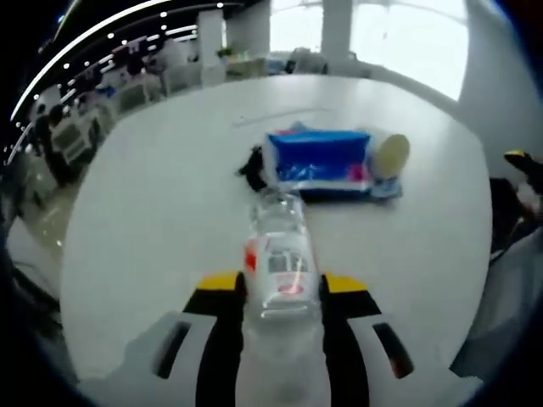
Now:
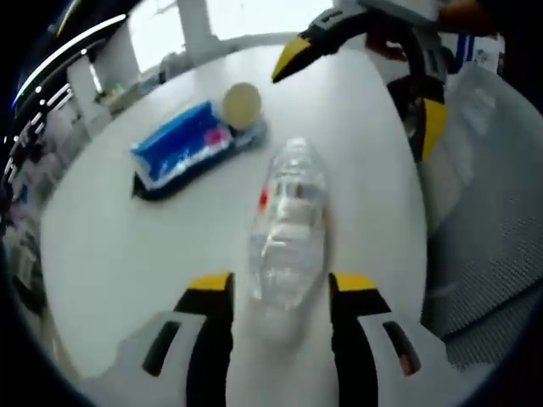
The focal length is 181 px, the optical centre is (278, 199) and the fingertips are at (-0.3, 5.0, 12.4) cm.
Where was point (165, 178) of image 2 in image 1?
[292, 185]
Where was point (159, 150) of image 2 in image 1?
[296, 151]
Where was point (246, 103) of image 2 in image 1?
[397, 156]
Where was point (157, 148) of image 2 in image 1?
[295, 148]
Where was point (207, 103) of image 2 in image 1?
[366, 135]
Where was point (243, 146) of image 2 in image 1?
[377, 198]
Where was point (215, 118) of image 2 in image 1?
[366, 154]
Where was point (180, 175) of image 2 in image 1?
[306, 191]
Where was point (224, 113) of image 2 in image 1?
[377, 155]
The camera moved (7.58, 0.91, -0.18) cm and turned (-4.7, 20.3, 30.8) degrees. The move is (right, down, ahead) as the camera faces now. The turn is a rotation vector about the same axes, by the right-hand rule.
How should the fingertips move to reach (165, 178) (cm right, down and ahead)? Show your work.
Match in image 1: (292, 185)
Lens distortion: too large to triangulate
Depth ≈ 19.8 cm
Right of the camera ≈ -14.5 cm
Down from the camera ≈ -2.7 cm
Offset = (right, down, depth) - fingertips = (-14.5, -2.7, 19.8) - (-0.3, 5.0, 12.4) = (-14.2, -7.7, 7.4) cm
Between the fingers? no
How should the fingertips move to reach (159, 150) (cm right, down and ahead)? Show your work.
Match in image 1: (296, 151)
Lens distortion: too large to triangulate
Depth ≈ 19.7 cm
Right of the camera ≈ -15.9 cm
Down from the camera ≈ -6.5 cm
Offset = (right, down, depth) - fingertips = (-15.9, -6.5, 19.7) - (-0.3, 5.0, 12.4) = (-15.6, -11.5, 7.3) cm
Between the fingers? no
